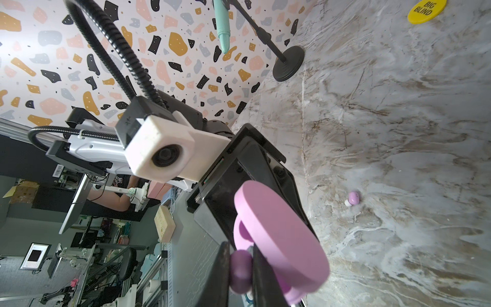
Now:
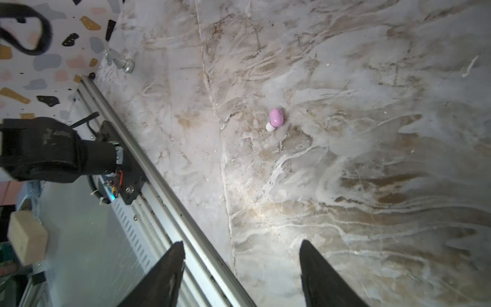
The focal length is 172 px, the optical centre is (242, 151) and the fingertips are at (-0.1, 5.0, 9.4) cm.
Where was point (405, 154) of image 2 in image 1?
[465, 258]
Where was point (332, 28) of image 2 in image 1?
[406, 146]
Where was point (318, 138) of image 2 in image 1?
[387, 222]
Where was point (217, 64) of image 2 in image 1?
[312, 148]
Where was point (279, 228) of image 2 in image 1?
[347, 281]
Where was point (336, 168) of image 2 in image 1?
[401, 250]
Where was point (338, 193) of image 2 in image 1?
[400, 270]
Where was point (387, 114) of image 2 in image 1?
[450, 221]
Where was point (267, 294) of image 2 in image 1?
out of view
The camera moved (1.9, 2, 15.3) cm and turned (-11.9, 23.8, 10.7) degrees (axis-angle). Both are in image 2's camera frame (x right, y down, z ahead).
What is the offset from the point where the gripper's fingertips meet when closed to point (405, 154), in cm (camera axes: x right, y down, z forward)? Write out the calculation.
Same point in image 1: (465, 258)
Lens distortion: small
Without the rotation = (465, 258) rotated by (11.9, -23.8, -10.7) degrees = (335, 168)
Parallax in x = 335 − 405 = -70 px
Pixels from centre = 335 − 242 = 93 px
Depth = (focal length × move right − pixels from centre × move ahead) ÷ parallax = (172 × 1.9 − 93 × 15.3) ÷ (-70) = (326.8 − 1422.9) ÷ (-70) = -1096.1 ÷ (-70) = 15.7 cm
Right of the camera = (x − centre x) × depth ÷ focal length = (405 − 242) × 15.7 ÷ 172 = 14.9 cm
Down from the camera = (y − centre y) × depth ÷ focal length = (154 − 151) × 15.7 ÷ 172 = 0.3 cm
From the fingertips = (right, down, depth) − fingertips = (14.9, 0.3, 15.7) − (-0.1, 5.0, 9.4) = (15.0, -4.7, 6.3) cm
Between the fingers? no
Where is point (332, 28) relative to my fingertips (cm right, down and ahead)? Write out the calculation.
Same point in image 1: (406, 146)
Lens distortion: small, but non-square pixels can throw off triangulation
Depth ≈ 19.7 cm
Right of the camera ≈ 10.4 cm
Down from the camera ≈ -13.3 cm
From the fingertips = (right, down, depth) − fingertips = (10.4, -13.3, 19.7) − (-0.1, 5.0, 9.4) = (10.5, -18.3, 10.3) cm
Between the fingers? no
